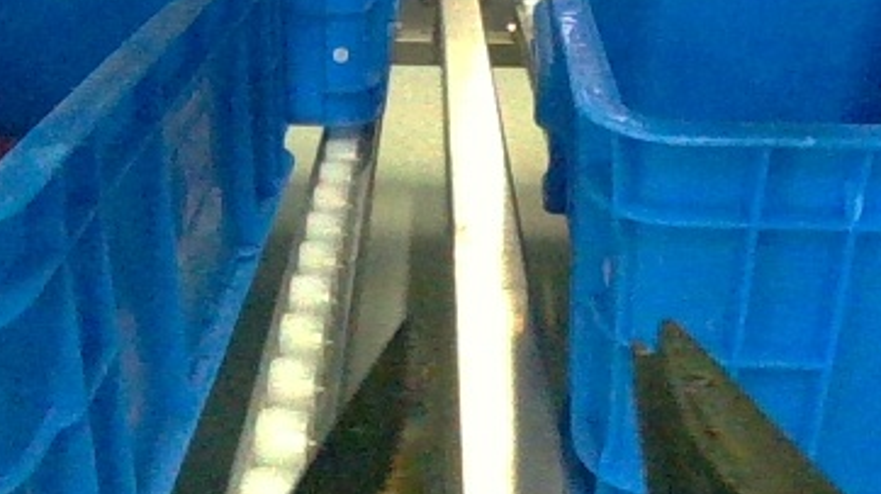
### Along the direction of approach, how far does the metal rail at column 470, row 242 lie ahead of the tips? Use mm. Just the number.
362

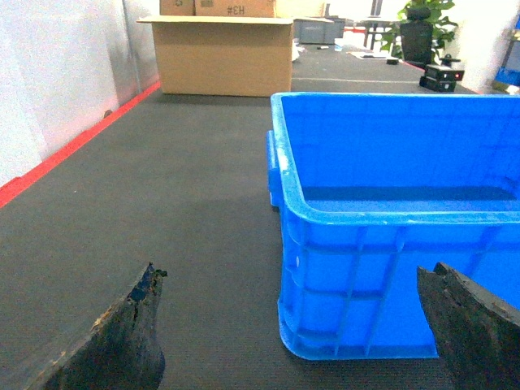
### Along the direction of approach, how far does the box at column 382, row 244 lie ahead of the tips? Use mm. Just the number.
108

